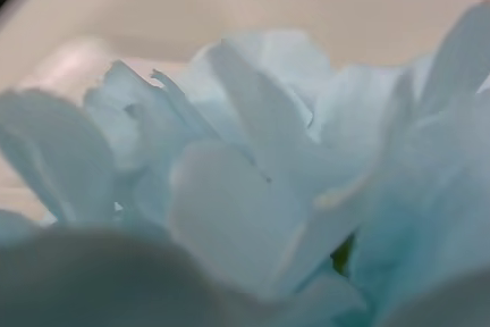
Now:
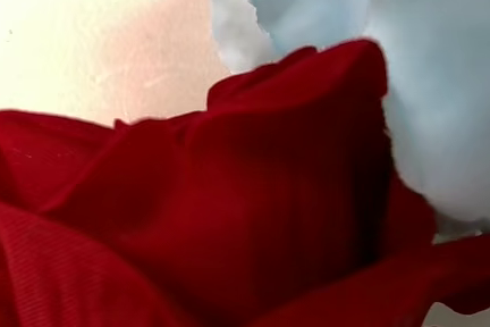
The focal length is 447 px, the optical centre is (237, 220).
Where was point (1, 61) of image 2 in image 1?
out of view
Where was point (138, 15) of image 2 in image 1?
out of view
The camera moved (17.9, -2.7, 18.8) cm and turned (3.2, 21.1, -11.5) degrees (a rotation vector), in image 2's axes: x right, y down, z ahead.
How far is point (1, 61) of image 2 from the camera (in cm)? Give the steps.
In image 1: out of view, so can't triangulate
Estimated depth ≈ 10.7 cm
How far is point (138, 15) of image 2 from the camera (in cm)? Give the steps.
In image 1: out of view, so can't triangulate
Estimated depth ≈ 10.5 cm
